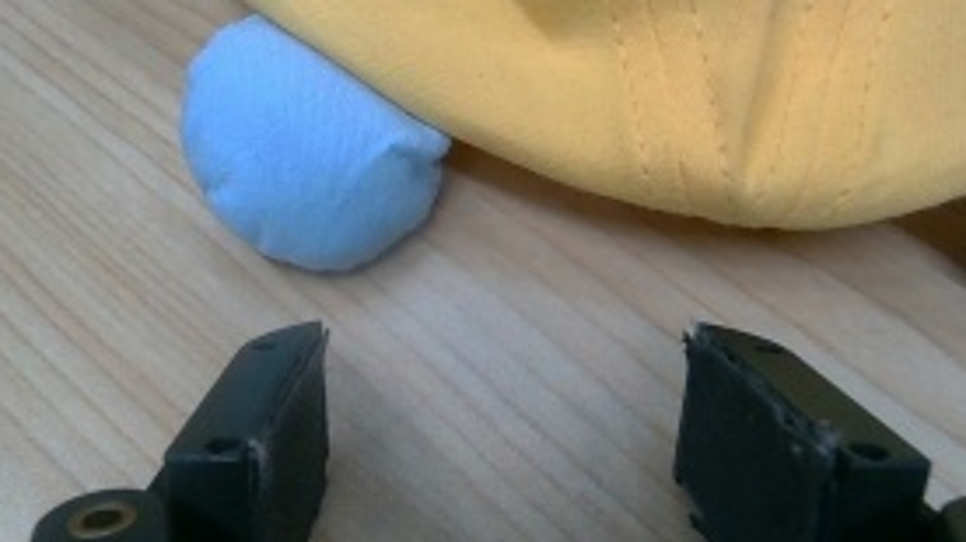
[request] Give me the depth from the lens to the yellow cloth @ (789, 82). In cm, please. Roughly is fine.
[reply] 11
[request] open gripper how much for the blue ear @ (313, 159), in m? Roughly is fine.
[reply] 0.04
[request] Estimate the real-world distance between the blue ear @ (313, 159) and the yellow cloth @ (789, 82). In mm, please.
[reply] 68
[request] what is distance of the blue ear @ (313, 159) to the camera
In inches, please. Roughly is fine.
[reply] 4
